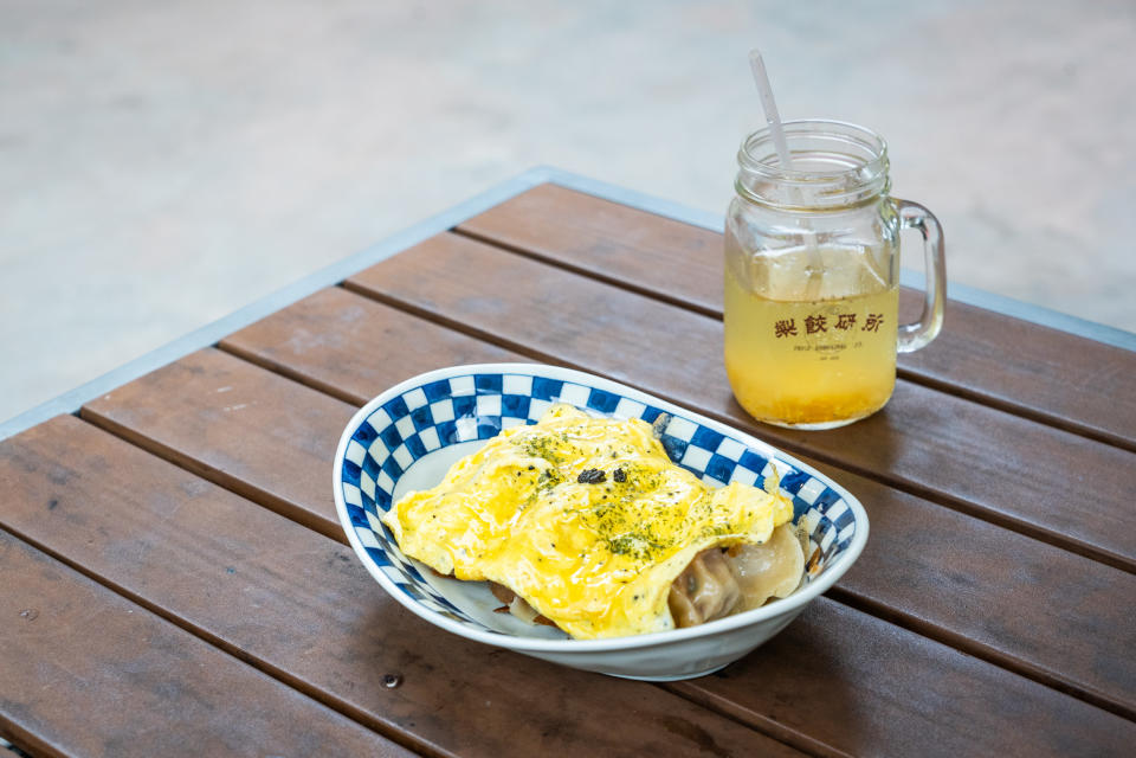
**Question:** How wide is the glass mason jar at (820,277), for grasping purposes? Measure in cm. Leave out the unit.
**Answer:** 10

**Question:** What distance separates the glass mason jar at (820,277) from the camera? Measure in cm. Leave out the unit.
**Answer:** 83

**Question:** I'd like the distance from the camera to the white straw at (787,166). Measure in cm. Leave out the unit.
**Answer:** 82

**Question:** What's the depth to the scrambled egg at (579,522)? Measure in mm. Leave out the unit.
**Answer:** 713

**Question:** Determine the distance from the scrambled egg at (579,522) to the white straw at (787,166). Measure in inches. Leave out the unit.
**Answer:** 8

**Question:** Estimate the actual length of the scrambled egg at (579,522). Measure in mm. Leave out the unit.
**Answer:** 153

